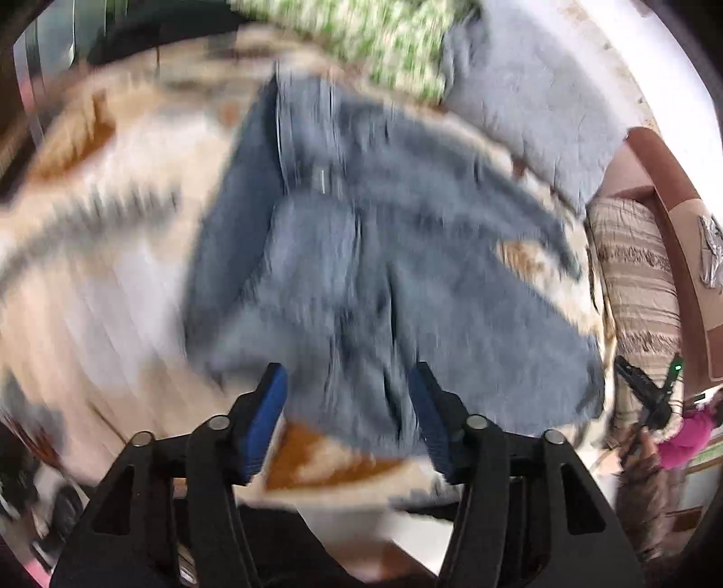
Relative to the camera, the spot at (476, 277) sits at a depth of 266 millimetres.
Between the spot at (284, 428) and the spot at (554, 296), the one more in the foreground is the spot at (284, 428).
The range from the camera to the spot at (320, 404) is 168 millimetres.
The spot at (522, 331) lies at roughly 274 millimetres from the camera.
